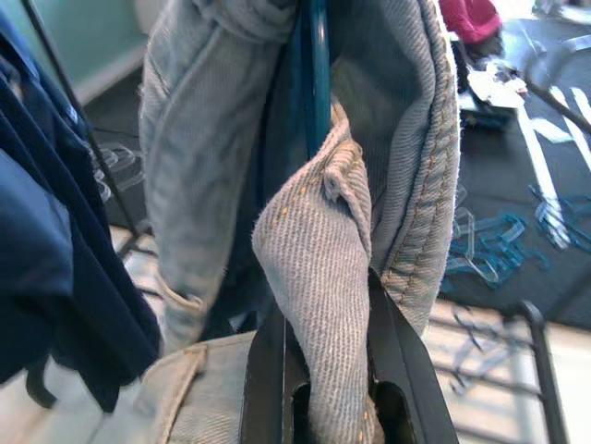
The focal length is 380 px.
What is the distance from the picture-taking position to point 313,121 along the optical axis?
91 mm

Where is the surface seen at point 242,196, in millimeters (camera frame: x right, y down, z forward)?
(-21, -8, 145)

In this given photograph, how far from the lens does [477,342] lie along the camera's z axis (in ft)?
2.762

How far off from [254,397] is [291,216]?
3.0 cm

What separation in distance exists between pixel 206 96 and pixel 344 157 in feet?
0.231

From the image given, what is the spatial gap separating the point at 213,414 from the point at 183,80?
0.330 feet

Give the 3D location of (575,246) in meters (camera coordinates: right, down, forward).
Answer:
(0.804, 0.083, 1.072)

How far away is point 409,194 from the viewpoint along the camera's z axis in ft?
0.297

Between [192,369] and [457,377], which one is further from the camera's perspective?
[457,377]

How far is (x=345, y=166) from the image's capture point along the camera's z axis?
70 millimetres

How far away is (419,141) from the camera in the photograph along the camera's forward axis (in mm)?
87

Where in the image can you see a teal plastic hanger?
(317, 84)

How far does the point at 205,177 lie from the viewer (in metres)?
0.140

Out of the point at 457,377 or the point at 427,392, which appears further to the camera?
the point at 457,377

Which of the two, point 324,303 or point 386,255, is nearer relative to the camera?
point 324,303

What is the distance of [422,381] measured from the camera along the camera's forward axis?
63mm

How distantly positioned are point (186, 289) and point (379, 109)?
0.354ft

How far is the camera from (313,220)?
66mm
